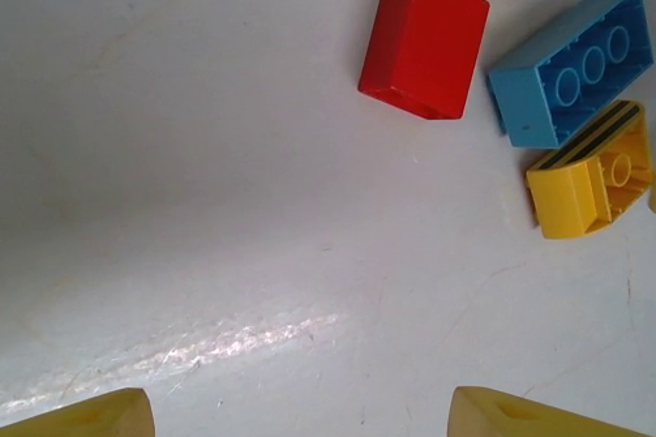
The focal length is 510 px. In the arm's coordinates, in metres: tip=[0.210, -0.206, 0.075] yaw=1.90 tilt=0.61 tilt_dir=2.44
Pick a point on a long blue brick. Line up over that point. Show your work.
Long blue brick: at (571, 67)
Spot straight below the gripper: (190, 321)
Error right in the picture ≈ 0.133 m
Error up in the picture ≈ 0.075 m
Picture right, in the arm's axes = (cos(yaw), sin(yaw)) = (cos(1.90), sin(1.90)) = (-0.323, 0.946)
Picture up, in the arm's axes = (-sin(yaw), cos(yaw)) = (-0.946, -0.323)
Move = error right × picture right + error up × picture up = 0.133 × (-0.323, 0.946) + 0.075 × (-0.946, -0.323) = (-0.114, 0.102) m
Target = tip + move = (0.210, -0.206) + (-0.114, 0.102) = (0.096, -0.104) m
Length of the move = √((-0.114)² + 0.102²) = 0.153 m
Lined up before the move (within 0.02 m)? 0.153 ≥ 0.02, so no
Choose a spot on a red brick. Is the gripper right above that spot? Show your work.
Red brick: at (424, 38)
Spot straight below the gripper: (190, 321)
Error right in the picture ≈ 0.069 m
Error up in the picture ≈ 0.080 m
Picture right, in the arm's axes = (cos(yaw), sin(yaw)) = (cos(1.90), sin(1.90)) = (-0.323, 0.946)
Picture up, in the arm's axes = (-sin(yaw), cos(yaw)) = (-0.946, -0.323)
Move = error right × picture right + error up × picture up = 0.069 × (-0.323, 0.946) + 0.080 × (-0.946, -0.323) = (-0.098, 0.039) m
Target = tip + move = (0.210, -0.206) + (-0.098, 0.039) = (0.112, -0.167) m
Length of the move = √((-0.098)² + 0.039²) = 0.105 m
Lined up (within 0.02 m)? 0.105 ≥ 0.02, so no
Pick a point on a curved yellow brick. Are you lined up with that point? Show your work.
Curved yellow brick: at (591, 172)
Spot straight below the gripper: (190, 321)
Error right in the picture ≈ 0.150 m
Error up in the picture ≈ 0.037 m
Picture right, in the arm's axes = (cos(yaw), sin(yaw)) = (cos(1.90), sin(1.90)) = (-0.323, 0.946)
Picture up, in the arm's axes = (-sin(yaw), cos(yaw)) = (-0.946, -0.323)
Move = error right × picture right + error up × picture up = 0.150 × (-0.323, 0.946) + 0.037 × (-0.946, -0.323) = (-0.083, 0.130) m
Target = tip + move = (0.210, -0.206) + (-0.083, 0.130) = (0.127, -0.076) m
Length of the move = √((-0.083)² + 0.130²) = 0.154 m
Lined up (within 0.02 m)? 0.154 ≥ 0.02, so no
